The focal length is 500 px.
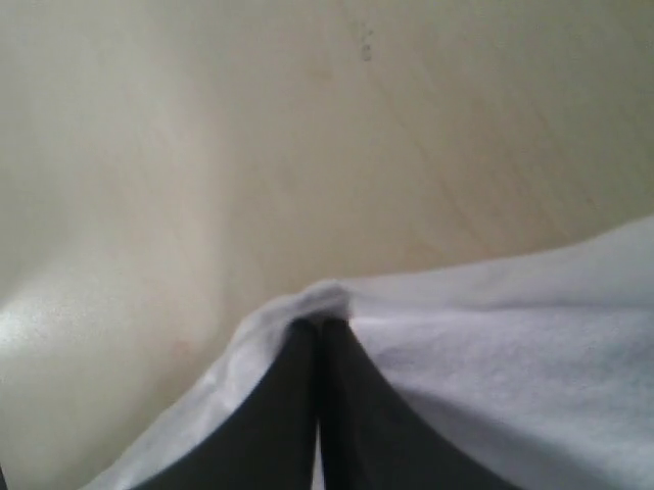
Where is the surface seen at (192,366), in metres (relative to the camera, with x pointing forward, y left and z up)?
(0.158, 0.041, -0.045)

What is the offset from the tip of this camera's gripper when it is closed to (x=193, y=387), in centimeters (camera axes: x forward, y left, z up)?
(3.7, 4.0, -1.9)

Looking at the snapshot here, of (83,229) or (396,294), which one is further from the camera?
(83,229)

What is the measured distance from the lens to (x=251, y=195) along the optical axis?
0.450ft

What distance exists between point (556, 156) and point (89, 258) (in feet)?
0.54

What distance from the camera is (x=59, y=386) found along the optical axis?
212mm

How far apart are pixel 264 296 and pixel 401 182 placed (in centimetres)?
5.2

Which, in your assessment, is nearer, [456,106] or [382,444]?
[382,444]

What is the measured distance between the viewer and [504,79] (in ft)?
0.31

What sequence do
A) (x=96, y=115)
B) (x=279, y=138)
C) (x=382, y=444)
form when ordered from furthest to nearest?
(x=96, y=115) → (x=279, y=138) → (x=382, y=444)

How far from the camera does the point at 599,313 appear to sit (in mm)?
89

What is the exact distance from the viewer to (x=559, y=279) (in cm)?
9.2

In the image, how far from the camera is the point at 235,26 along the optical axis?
0.440 feet

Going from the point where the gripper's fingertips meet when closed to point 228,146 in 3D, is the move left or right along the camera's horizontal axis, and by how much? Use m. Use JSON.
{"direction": "left", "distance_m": 0.026}

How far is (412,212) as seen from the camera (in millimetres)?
108

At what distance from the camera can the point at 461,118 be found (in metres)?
0.10

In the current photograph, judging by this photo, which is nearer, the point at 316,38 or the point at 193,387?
the point at 316,38

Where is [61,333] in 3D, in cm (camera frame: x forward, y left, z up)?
(20.7, 10.7, -4.5)

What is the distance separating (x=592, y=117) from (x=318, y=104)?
0.194 feet

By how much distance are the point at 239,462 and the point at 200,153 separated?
0.334 feet

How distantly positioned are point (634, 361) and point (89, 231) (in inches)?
6.89

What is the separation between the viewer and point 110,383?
18.8cm

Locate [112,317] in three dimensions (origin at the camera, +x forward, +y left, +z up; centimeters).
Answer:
(18.4, 7.7, -3.4)

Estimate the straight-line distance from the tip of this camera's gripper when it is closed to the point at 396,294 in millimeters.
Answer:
25

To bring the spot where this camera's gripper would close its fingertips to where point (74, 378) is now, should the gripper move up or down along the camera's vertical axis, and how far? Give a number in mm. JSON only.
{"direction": "down", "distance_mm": 30}

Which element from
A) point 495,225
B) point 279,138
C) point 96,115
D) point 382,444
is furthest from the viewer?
point 96,115

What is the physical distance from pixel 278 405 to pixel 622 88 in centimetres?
7.6
